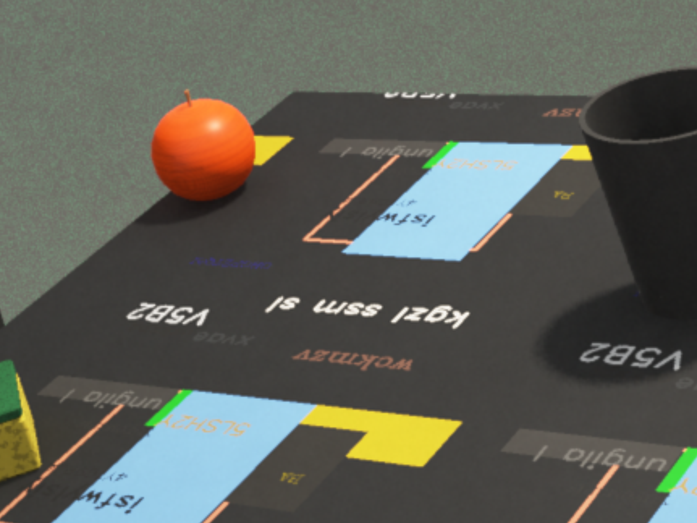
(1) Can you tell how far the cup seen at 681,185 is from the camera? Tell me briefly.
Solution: Somewhere near 39.7 inches.
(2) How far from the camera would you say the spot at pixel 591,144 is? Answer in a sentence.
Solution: Its depth is about 40.4 inches.
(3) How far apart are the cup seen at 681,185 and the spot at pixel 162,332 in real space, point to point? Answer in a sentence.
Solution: I'd say 12.2 inches.
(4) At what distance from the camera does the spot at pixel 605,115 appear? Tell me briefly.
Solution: Around 41.8 inches.
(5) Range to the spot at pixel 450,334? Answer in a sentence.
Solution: I'd say 43.1 inches.
